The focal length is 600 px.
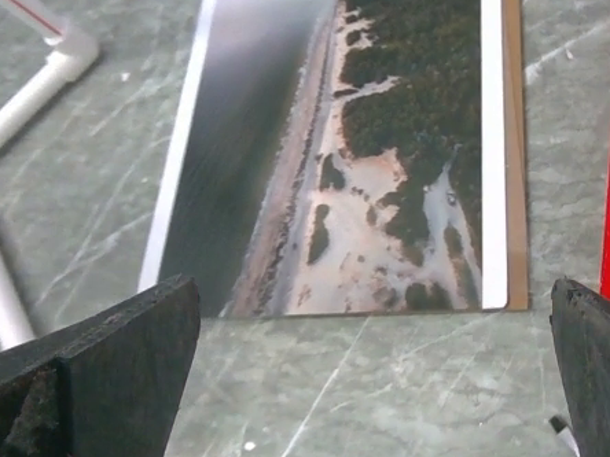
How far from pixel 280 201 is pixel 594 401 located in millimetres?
381

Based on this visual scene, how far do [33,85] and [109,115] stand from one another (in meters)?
0.097

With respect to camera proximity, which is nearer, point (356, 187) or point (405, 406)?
point (405, 406)

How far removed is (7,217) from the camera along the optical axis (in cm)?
63.9

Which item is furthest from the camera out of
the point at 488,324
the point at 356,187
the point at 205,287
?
the point at 205,287

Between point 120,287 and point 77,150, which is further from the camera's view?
point 77,150

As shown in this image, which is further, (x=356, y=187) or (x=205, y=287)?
(x=205, y=287)

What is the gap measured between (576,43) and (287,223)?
25.4cm

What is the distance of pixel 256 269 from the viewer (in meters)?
0.465

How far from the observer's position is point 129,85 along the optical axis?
2.056 ft

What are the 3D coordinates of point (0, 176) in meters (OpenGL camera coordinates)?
(-0.313, 0.055, -0.672)

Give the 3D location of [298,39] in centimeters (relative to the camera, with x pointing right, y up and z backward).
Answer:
(-0.4, 16.9, -53.5)

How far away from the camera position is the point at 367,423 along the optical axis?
0.387 metres

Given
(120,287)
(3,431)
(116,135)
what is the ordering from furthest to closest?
(116,135) > (120,287) > (3,431)

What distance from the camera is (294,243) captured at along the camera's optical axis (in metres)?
0.457

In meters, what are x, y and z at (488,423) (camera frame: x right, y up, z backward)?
(0.111, -0.118, -0.349)

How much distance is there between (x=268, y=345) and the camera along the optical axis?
444 millimetres

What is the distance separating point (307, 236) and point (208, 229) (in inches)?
3.68

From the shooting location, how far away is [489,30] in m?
0.442

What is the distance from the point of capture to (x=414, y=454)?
0.365 m

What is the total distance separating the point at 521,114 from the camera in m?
0.405

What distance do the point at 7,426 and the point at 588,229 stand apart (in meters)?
0.352

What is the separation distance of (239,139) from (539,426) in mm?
330
